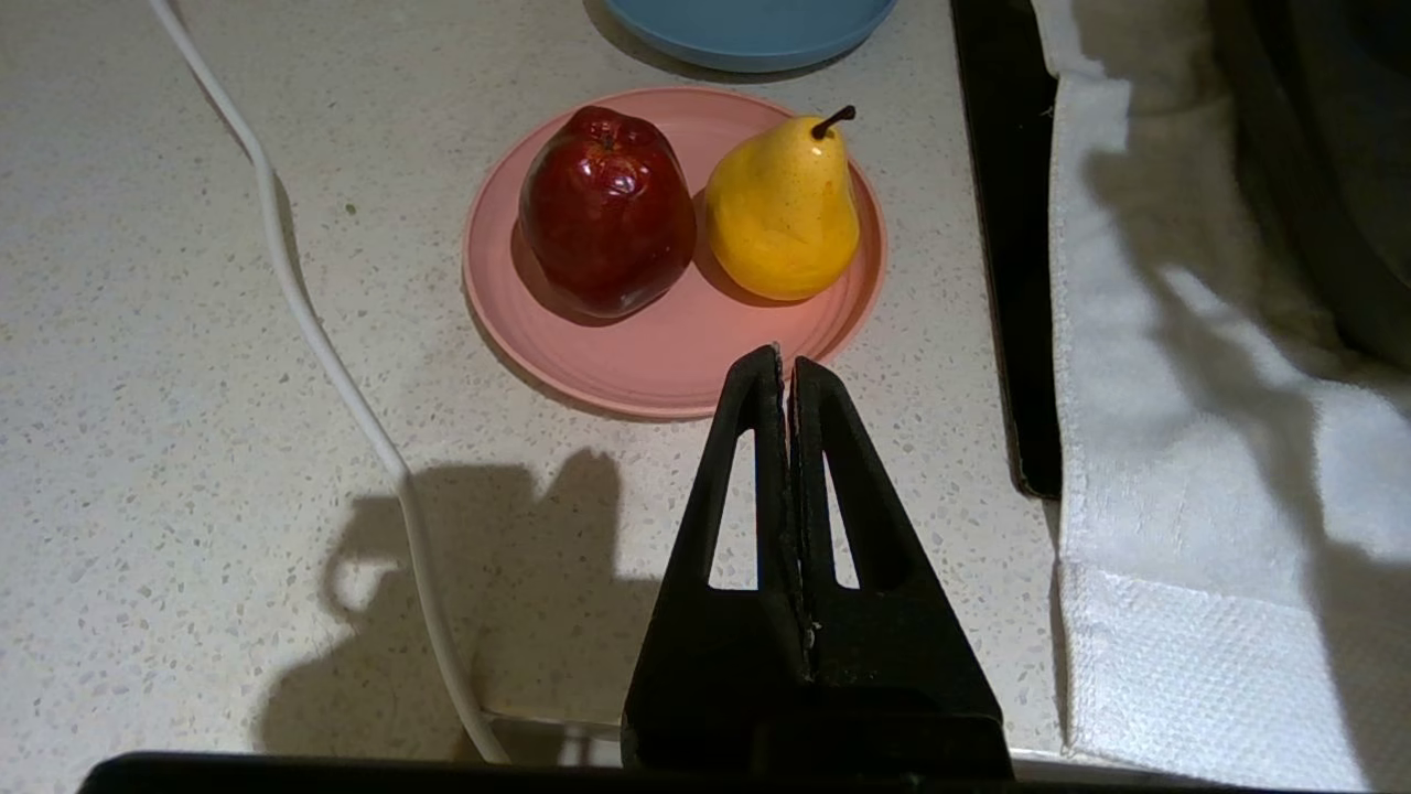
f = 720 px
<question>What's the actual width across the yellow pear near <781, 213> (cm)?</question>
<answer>6.3 cm</answer>
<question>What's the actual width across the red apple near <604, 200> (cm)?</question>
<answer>6.7 cm</answer>
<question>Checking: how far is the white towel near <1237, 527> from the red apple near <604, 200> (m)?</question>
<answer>0.289 m</answer>
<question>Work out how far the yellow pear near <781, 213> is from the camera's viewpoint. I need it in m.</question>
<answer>0.293 m</answer>
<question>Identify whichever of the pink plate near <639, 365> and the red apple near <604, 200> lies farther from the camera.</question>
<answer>the pink plate</answer>
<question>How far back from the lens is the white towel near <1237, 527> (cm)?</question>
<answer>29.5 cm</answer>
